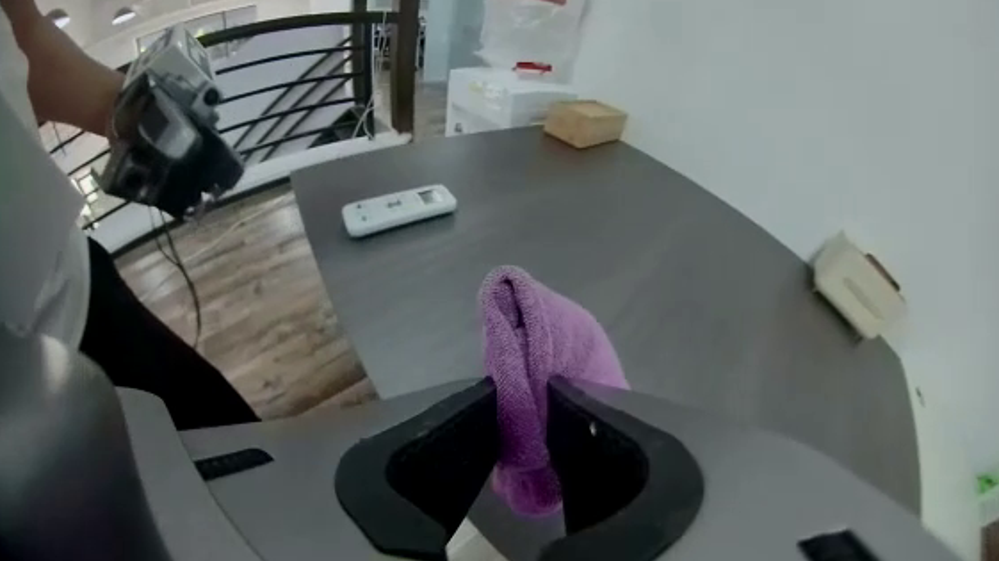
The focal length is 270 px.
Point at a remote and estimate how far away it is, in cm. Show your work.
Position in the image: (399, 211)
Opposite edges: (344, 223), (454, 197)
Size in pixels = sqrt((454 - 344)**2 + (223 - 197)**2) = 113 px
Physical size ~ 13.4 cm
Distance from the camera = focal length * physical size / size in pixels = 270 * 13.4 / 113 = 32.0 cm
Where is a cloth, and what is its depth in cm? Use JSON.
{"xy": [538, 341], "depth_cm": 10.2}
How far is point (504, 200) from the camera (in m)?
0.384
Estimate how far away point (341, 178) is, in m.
0.352
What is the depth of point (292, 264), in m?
1.147
